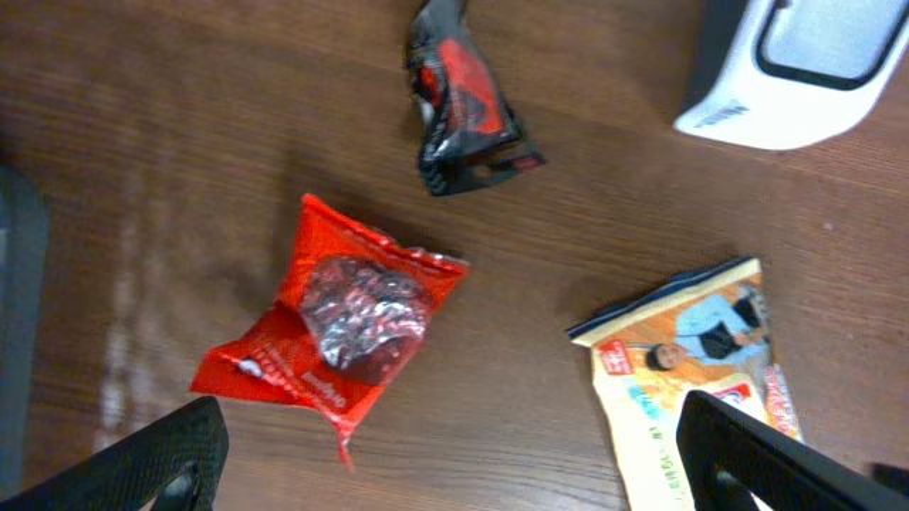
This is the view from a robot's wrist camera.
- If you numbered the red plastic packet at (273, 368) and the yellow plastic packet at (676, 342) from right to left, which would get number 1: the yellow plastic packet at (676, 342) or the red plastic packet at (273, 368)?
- the yellow plastic packet
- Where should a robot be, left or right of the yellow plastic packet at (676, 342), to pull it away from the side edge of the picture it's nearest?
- left
